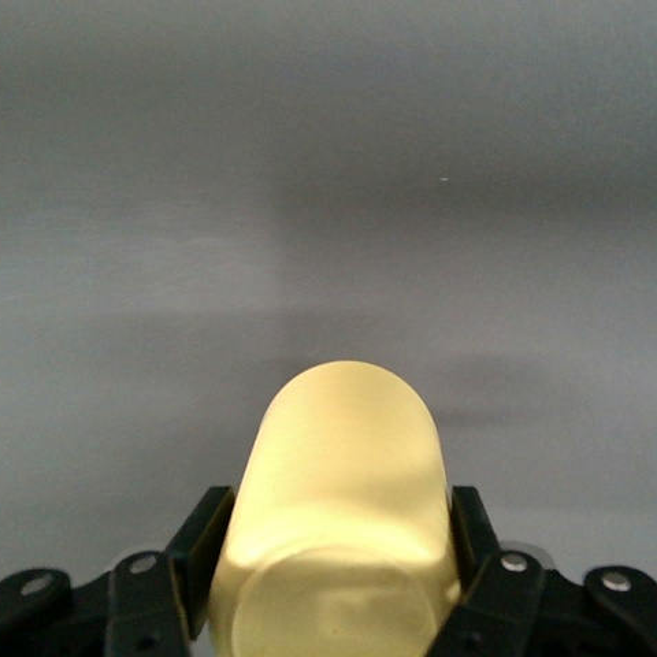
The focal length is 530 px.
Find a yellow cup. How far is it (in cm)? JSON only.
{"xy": [337, 567], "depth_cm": 10.9}
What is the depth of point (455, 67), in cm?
24.8
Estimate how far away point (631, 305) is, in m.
0.260
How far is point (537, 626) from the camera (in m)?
0.096
